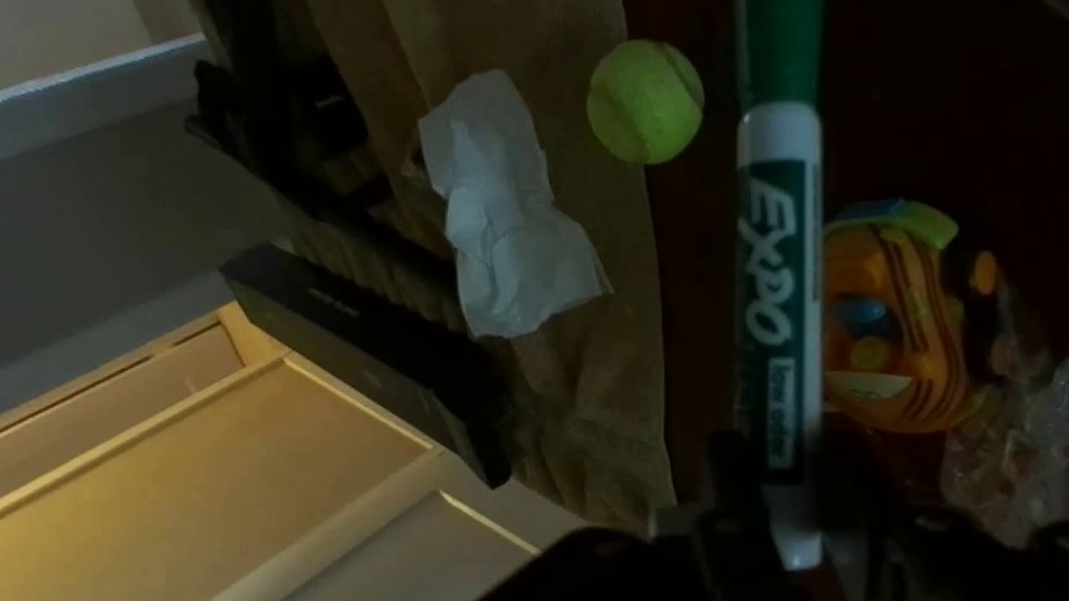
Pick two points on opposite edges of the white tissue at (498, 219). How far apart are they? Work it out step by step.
Actual size ≈ 15.7 cm
Opposite edges: (443, 104), (546, 318)
Size in pixels = √((546 − 443)² + (318 − 104)²) = 237 px
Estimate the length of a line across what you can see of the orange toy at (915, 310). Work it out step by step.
Actual size ≈ 11.1 cm
Opposite edges: (915, 202), (915, 432)
Size in pixels = 432 − 202 = 230 px
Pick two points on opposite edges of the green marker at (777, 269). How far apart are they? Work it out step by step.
Actual size ≈ 1.6 cm
Opposite edges: (737, 269), (820, 269)
Size in pixels = 820 − 737 = 83 px
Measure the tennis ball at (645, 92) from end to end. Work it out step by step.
Actual size ≈ 5.9 cm
Opposite edges: (637, 161), (652, 41)
Size in pixels = √((652 − 637)² + (161 − 41)²) = 121 px
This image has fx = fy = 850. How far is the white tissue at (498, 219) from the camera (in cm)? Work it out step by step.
Depth = focal length × actual size ÷ size in pixels = 850 × 15.7 ÷ 237 = 56.3 cm
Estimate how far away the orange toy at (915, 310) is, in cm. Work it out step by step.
Depth = focal length × actual size ÷ size in pixels = 850 × 11.1 ÷ 230 = 41.0 cm
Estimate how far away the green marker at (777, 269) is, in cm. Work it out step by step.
Depth = focal length × actual size ÷ size in pixels = 850 × 1.6 ÷ 83 = 16.4 cm
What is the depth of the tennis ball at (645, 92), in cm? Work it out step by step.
Depth = focal length × actual size ÷ size in pixels = 850 × 5.9 ÷ 121 = 41.4 cm
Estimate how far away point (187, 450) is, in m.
3.312
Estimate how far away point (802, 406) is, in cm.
16.8
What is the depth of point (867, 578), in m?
0.141
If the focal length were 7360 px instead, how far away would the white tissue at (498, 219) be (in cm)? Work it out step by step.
Depth = focal length × actual size ÷ size in pixels = 7360 × 15.7 ÷ 237 = 487.6 cm
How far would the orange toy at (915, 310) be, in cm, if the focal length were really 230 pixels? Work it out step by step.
Depth = focal length × actual size ÷ size in pixels = 230 × 11.1 ÷ 230 = 11.1 cm
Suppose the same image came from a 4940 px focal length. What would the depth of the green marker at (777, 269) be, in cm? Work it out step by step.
Depth = focal length × actual size ÷ size in pixels = 4940 × 1.6 ÷ 83 = 95.2 cm
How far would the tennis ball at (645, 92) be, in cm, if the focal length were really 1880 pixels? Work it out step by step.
Depth = focal length × actual size ÷ size in pixels = 1880 × 5.9 ÷ 121 = 91.7 cm
